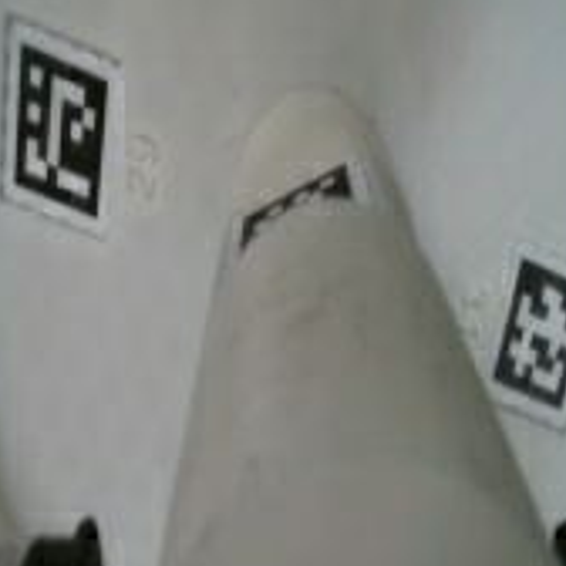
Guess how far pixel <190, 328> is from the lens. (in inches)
approximately 5.4 inches

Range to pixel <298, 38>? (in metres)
approximately 0.124 metres

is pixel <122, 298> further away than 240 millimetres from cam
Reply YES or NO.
NO

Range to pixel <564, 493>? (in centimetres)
approximately 14.7 centimetres

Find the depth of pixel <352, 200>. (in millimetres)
approximately 84 millimetres

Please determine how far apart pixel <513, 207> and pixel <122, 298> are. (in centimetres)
approximately 9.9 centimetres

